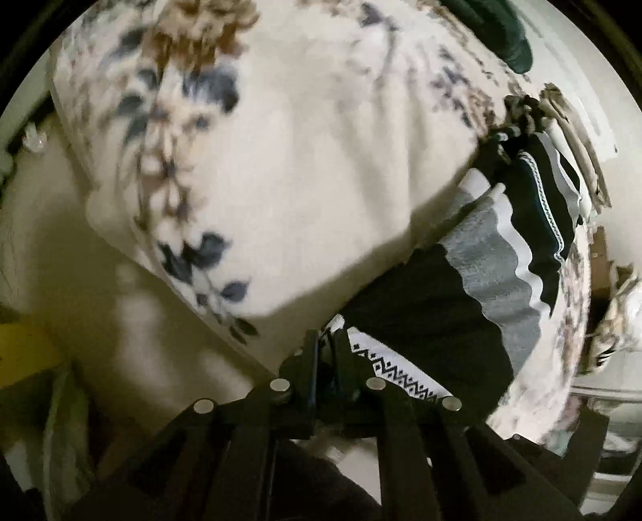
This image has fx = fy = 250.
The striped knit garment at <474, 296> lies at roughly 16.7 cm from the camera.
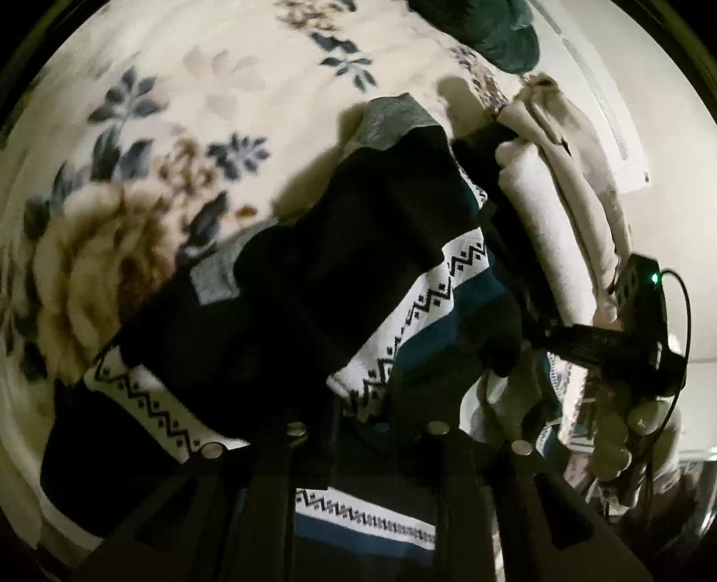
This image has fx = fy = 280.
The floral blanket at <148, 148> lies at roughly 9.8 cm from the camera.
